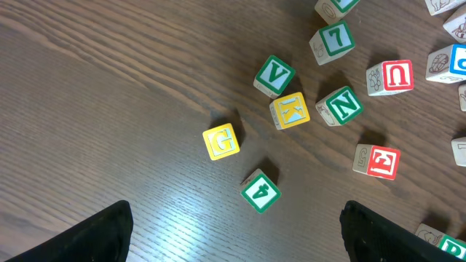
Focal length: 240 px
[request] Quick check: is the green-edged block at (261,193) narrow enough for fingers that open to 0.06 m? (Y/N)
[reply] Y
[request] Toward which side of the image, left or right, must the green block at (453,246) move to be horizontally centred?
[reply] Left
[request] Hey, can you tell me if the yellow block at (220,140) is narrower than 0.01 m? (Y/N)
[reply] N
[request] which way does the yellow block at (220,140) move in the image to get to the green block at (453,246), up or down?
[reply] Down
[request] To reach the green block at (453,246), which way would the yellow block at (220,140) need to slide across the image, right or left?
[reply] Right
[request] Look at the green-edged block at (261,193): is the green block at (453,246) to its left or its right in the photo?
[reply] Right
[request] Answer up or down. In the frame, which way is the green-edged block at (261,193) from the green block at (453,246)?
[reply] Up
